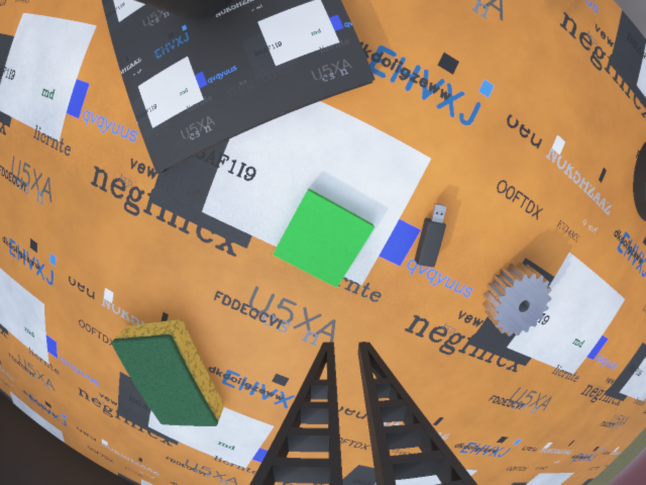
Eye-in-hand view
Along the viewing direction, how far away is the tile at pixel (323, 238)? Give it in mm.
The depth of the tile at pixel (323, 238) is 217 mm.

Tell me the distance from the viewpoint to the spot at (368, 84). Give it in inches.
The camera sees the spot at (368, 84) at a depth of 7.6 in.

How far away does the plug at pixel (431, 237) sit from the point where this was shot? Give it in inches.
The camera is separated from the plug at pixel (431, 237) by 8.3 in.

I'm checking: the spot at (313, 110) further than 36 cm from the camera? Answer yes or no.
No

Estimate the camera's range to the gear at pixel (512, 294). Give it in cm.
In camera coordinates, the gear at pixel (512, 294) has a depth of 21.1 cm.

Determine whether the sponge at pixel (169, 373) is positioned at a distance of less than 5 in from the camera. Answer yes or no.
No

